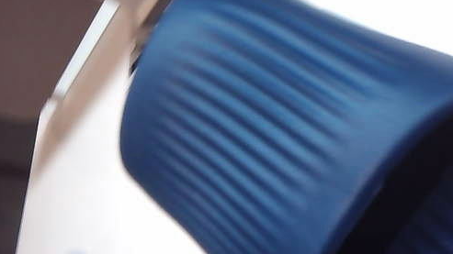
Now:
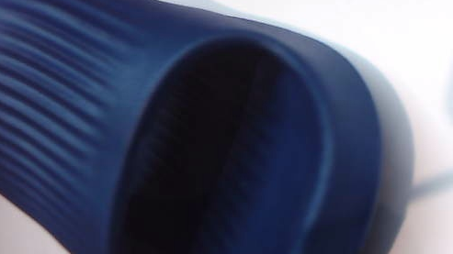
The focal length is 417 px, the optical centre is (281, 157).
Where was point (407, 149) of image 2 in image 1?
out of view
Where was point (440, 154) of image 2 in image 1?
out of view
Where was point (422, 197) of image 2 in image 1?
out of view
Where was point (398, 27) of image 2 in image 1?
out of view
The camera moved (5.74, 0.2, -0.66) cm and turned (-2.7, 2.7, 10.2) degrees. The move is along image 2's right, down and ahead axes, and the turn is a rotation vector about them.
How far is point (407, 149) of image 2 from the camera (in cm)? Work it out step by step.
In image 1: out of view, so can't triangulate
Depth by eye: about 10.9 cm
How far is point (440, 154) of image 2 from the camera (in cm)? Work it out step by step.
In image 1: out of view, so can't triangulate
Depth by eye: about 10.2 cm
